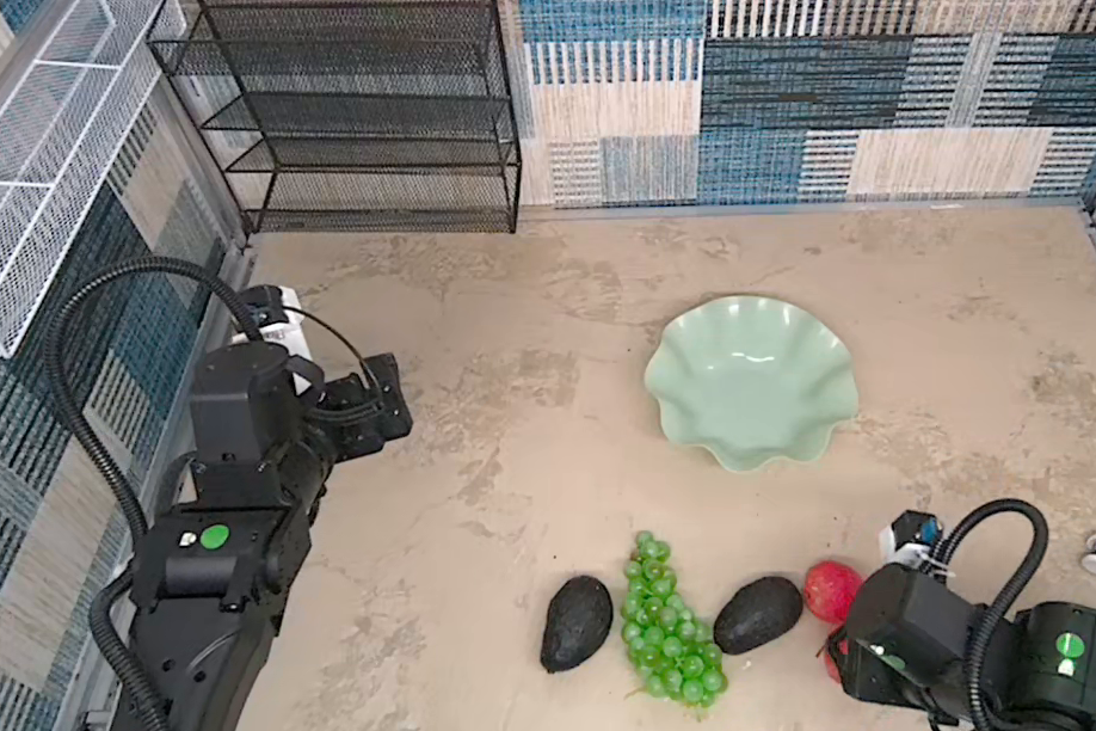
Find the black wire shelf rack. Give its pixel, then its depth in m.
(332, 97), 1.125 m
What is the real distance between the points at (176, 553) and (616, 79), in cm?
77.1
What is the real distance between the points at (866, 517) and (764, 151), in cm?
50.9
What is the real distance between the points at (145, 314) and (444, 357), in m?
0.346
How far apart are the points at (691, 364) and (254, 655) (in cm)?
62.0
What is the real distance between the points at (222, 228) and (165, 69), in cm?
37.4
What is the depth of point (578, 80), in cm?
111.9
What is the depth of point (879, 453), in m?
0.998
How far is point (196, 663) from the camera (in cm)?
47.3
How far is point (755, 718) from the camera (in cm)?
82.8
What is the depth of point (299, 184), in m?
1.219
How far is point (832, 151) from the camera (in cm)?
121.6
